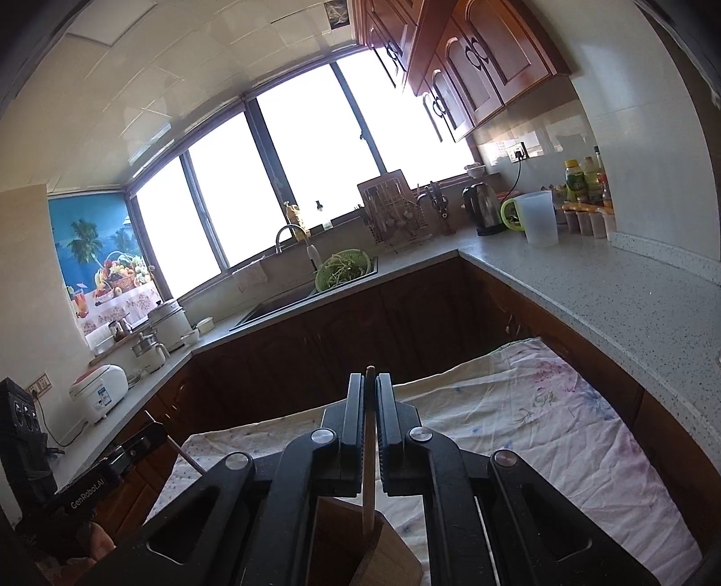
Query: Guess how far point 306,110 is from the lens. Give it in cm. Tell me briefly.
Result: About 152.7 centimetres from the camera.
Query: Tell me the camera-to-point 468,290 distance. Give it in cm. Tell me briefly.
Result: 112.1 centimetres or so.
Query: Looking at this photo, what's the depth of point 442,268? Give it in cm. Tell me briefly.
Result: That's 109.7 centimetres.
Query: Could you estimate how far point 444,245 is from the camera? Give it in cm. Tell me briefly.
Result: Looks like 119.5 centimetres.
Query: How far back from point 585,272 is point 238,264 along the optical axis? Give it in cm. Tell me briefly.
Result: By about 142.3 centimetres.
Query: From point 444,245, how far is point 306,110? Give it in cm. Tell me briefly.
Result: It comes to 137.5 centimetres.
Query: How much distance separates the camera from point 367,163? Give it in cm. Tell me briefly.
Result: It's roughly 164.5 centimetres from the lens.
